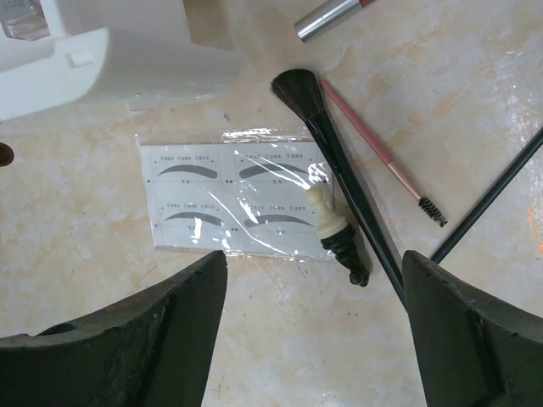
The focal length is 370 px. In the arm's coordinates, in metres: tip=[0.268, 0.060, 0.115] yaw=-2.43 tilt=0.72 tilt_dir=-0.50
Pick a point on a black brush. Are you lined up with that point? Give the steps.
Black brush: pixel (295, 85)
Going straight down, the gripper lands at: (359, 211)
Error right in the picture ~ -0.040 m
Error up in the picture ~ 0.077 m
Picture right, in the arm's axes = (cos(yaw), sin(yaw)) = (cos(-2.43), sin(-2.43)) = (-0.757, -0.653)
Picture up, in the arm's axes = (-sin(yaw), cos(yaw)) = (0.653, -0.757)
Move = error right * picture right + error up * picture up = -0.040 * (-0.757, -0.653) + 0.077 * (0.653, -0.757) = (0.081, -0.032) m
Goal = tip + move = (0.268, 0.060) + (0.081, -0.032) = (0.349, 0.028) m
Distance to move = sqrt(0.081**2 + (-0.032)**2) = 0.087 m
Lined up (within 0.02 m)? 0.087 >= 0.02, so no
